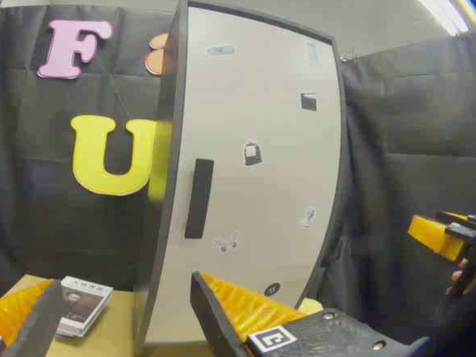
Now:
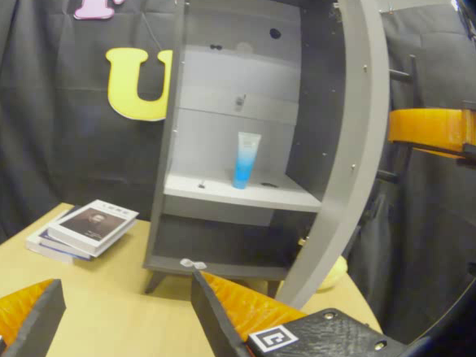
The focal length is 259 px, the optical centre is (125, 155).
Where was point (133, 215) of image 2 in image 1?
[109, 290]
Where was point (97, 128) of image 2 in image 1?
[60, 202]
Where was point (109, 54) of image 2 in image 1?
[74, 120]
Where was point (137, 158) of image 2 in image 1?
[105, 233]
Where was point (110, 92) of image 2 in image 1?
[75, 163]
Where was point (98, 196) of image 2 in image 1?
[67, 272]
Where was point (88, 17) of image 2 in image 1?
[53, 75]
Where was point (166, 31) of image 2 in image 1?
[135, 97]
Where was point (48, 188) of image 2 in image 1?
[9, 261]
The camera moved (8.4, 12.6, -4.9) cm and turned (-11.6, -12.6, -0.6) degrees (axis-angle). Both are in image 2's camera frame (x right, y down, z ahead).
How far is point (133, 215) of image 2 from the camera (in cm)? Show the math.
In image 1: (109, 290)
Lens distortion: too large to triangulate
Estimated depth ≈ 84.5 cm
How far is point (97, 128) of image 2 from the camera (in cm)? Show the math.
In image 1: (60, 202)
Lens distortion: too large to triangulate
Estimated depth ≈ 103.8 cm
